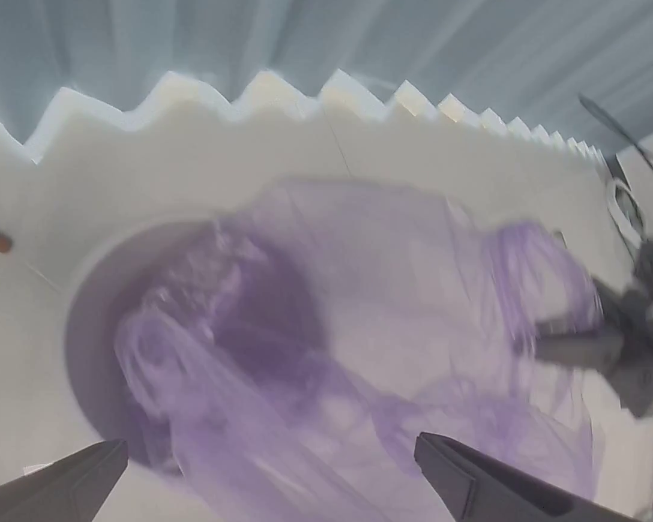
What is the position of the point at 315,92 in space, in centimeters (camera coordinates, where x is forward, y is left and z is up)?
(63.1, 1.3, 36.0)

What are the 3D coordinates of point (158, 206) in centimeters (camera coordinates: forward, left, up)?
(46.1, 27.1, 9.4)

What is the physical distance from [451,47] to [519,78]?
0.963 feet

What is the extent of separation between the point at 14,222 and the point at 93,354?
35.1cm

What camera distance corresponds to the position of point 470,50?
66.7 centimetres

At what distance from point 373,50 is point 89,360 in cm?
74.3

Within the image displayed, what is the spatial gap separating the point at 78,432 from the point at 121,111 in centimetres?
54.4

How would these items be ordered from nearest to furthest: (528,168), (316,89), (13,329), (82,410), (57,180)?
(82,410)
(13,329)
(57,180)
(316,89)
(528,168)

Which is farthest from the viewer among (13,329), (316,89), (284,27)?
(316,89)

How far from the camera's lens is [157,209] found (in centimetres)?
45.9

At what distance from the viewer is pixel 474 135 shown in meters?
0.949

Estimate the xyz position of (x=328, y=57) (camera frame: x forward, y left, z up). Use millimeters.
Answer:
(546, -16, 389)

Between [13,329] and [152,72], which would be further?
[152,72]

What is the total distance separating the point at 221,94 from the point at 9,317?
21.53 inches

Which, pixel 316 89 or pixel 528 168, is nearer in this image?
pixel 316 89

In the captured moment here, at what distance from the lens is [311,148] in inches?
24.91

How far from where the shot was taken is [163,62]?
0.467 meters

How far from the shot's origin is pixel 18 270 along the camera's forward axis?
0.330m

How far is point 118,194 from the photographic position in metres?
0.437

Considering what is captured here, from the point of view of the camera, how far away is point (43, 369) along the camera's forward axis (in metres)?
0.313

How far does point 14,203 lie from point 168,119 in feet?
1.048

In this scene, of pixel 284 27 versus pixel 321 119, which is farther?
pixel 321 119

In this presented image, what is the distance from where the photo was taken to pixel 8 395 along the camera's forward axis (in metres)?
0.274
